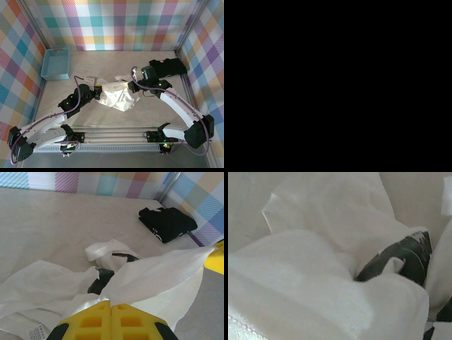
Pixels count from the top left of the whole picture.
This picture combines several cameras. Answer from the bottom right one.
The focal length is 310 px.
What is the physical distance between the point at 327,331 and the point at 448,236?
0.640 feet

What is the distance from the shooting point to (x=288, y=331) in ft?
0.260

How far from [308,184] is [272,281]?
12.16 inches

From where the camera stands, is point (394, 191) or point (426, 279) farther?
point (394, 191)

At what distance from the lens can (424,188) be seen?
33.9 centimetres

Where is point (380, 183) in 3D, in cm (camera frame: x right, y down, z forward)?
(4.5, -7.9, 35.0)

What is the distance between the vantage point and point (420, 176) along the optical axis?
34.7cm

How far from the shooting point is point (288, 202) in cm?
39.3

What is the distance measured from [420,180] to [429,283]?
0.143 meters

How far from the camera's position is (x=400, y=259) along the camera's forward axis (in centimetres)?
23.9

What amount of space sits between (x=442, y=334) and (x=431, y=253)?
0.261 feet

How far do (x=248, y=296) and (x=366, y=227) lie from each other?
250 mm

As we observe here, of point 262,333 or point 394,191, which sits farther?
point 394,191

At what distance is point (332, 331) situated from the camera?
81 mm

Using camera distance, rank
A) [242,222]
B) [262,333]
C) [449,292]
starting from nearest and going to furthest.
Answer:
[262,333]
[449,292]
[242,222]

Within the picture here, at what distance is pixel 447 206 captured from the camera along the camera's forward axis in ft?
0.909

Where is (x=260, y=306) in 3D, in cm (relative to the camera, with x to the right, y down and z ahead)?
(-2.2, 1.4, 8.6)

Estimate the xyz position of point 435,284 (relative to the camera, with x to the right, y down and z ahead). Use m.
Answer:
(0.077, 0.023, 0.248)

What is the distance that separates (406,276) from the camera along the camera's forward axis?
0.242 m

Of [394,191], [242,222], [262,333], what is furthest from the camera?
[242,222]

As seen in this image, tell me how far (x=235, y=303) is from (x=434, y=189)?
29.2cm

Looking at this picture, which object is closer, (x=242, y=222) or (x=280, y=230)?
(x=280, y=230)

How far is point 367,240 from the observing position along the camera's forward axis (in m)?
0.317
